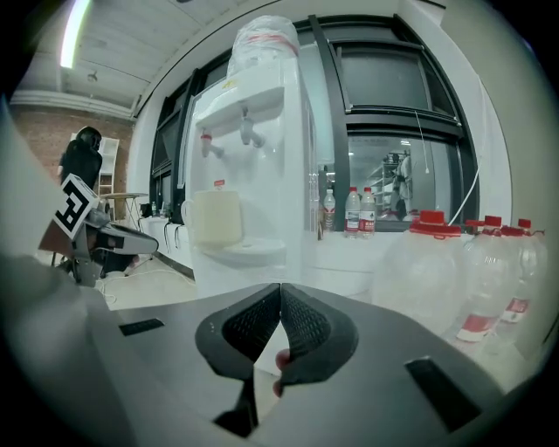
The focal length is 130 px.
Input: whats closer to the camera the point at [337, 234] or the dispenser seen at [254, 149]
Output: dispenser seen at [254, 149]
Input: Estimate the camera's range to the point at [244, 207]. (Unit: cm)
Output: 25.8
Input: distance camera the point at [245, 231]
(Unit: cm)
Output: 26.0
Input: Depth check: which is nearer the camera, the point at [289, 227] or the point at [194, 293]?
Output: point at [289, 227]
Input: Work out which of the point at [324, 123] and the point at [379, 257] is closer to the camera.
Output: point at [379, 257]
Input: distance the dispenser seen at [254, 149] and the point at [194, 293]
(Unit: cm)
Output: 85.7
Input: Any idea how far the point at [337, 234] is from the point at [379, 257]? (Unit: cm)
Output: 24.1
